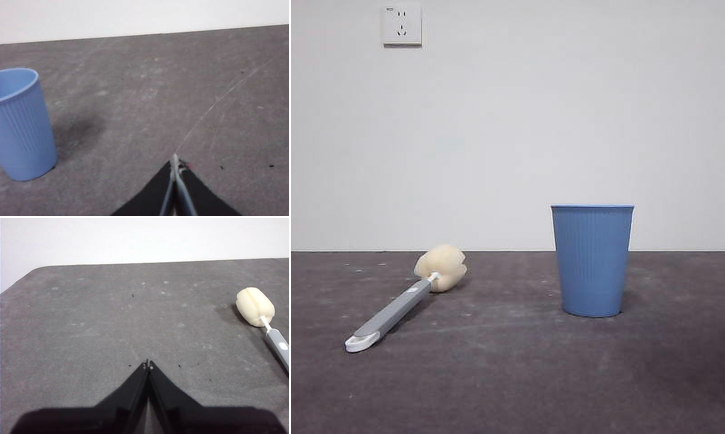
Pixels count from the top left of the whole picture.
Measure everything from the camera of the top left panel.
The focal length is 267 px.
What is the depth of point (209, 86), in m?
0.451
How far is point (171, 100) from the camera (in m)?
0.425
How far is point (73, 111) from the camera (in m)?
0.423
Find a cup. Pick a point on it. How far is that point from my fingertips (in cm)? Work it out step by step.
Where the fingertips would meet: pixel (175, 167), depth ≈ 13.4 cm
Cup: pixel (14, 123), depth ≈ 25.4 cm
Forward = object depth - fingertip depth = 25.4 - 13.4 = 12.0 cm
Right of the fingertips ≈ -15.2 cm
Down from the fingertips ≈ -1.9 cm
Straight-line distance = sqrt(forward^2 + right^2 + down^2) = sqrt(12.0^2 + (-15.2)^2 + (-1.9)^2) = 19.5 cm
